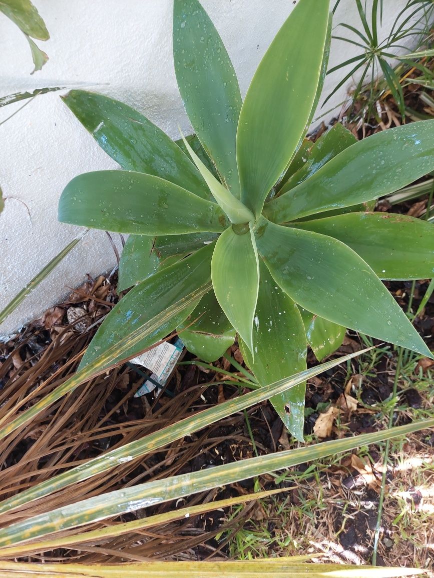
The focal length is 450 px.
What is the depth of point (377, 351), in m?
0.86
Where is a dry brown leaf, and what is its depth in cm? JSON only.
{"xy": [366, 473], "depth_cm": 82.0}
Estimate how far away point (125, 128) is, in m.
0.57
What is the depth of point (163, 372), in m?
0.78
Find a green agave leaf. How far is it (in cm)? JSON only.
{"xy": [279, 349], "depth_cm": 58.3}
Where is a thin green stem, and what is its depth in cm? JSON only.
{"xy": [386, 458], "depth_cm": 79.3}
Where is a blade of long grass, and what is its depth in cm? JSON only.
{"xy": [345, 80], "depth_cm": 75.2}
